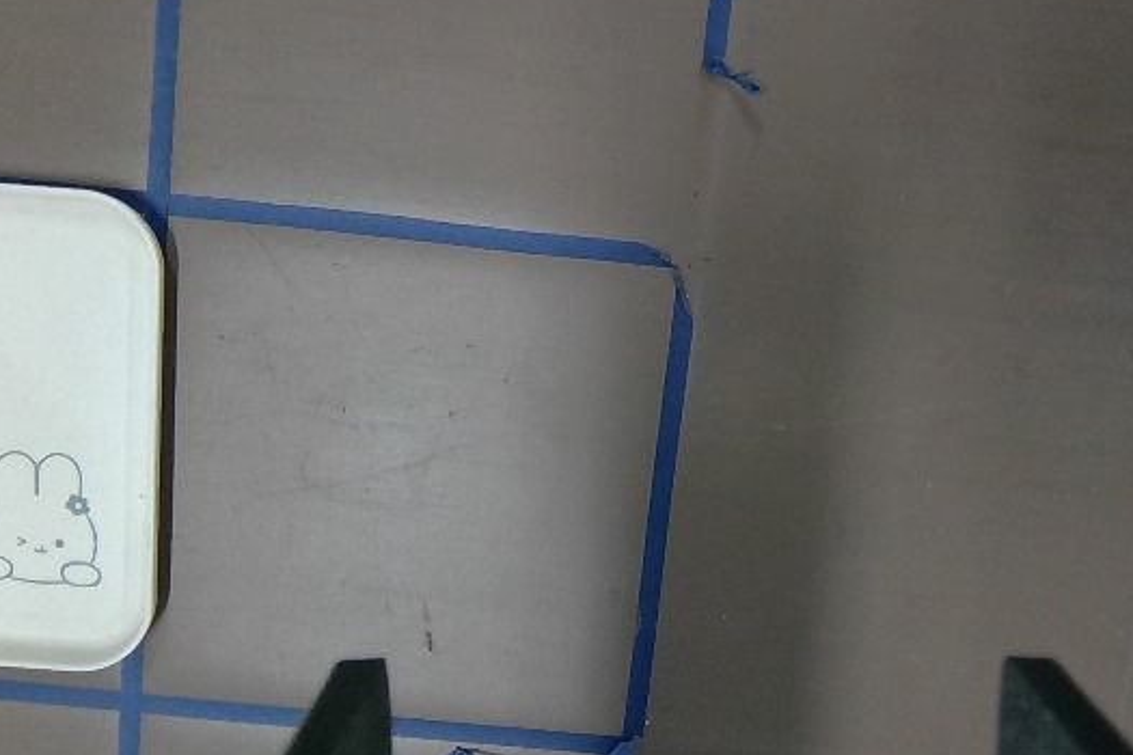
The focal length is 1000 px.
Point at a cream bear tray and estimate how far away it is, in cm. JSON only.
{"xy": [44, 272], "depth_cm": 44.8}
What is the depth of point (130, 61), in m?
0.44
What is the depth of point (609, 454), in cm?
46.8
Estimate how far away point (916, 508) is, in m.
0.48
